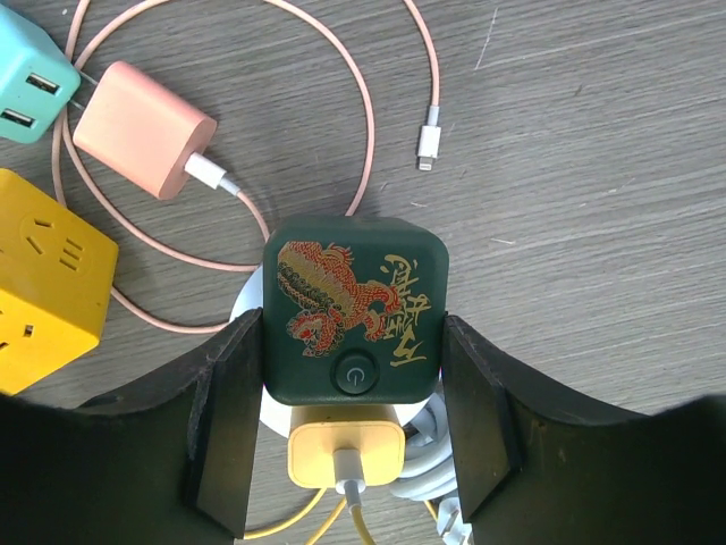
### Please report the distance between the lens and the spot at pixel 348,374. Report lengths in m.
about 0.133 meters

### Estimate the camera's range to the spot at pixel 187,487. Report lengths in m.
about 0.075 meters

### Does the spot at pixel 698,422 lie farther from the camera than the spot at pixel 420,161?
nope

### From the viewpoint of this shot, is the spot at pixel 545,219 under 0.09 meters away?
nope

